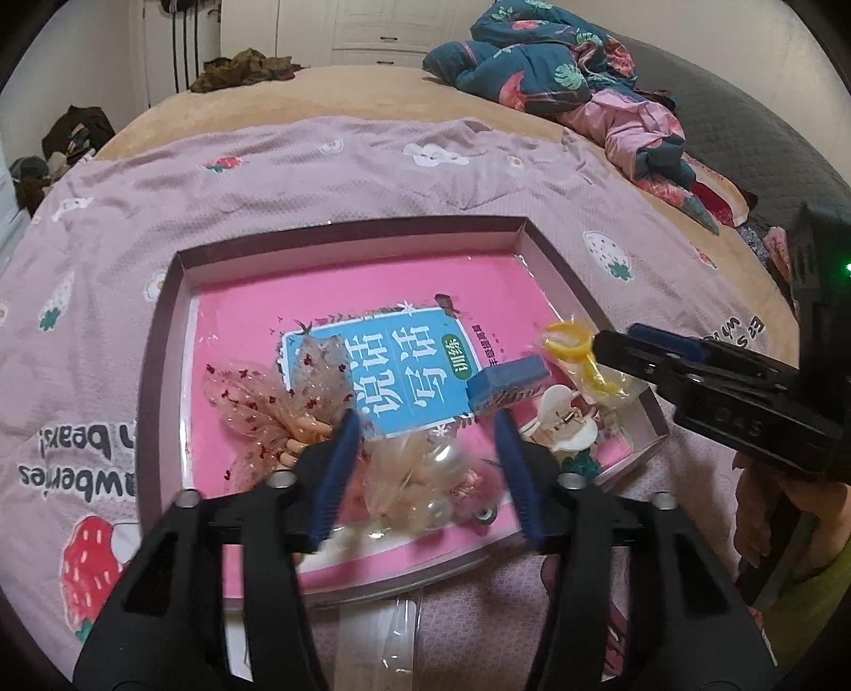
Taking image rows numbered from the top, is the row of the pink book minus the row of the sheer sequinned bow clip negative or positive?
A) positive
B) negative
=> B)
If the image were flipped top to bottom before planning, on which side, right or left, would the sheer sequinned bow clip appear?
A) left
B) right
=> A)
If the gripper ignored the item closer to the image's top edge, which of the pink book or the sheer sequinned bow clip would it pick?
A) the pink book
B) the sheer sequinned bow clip
=> B)
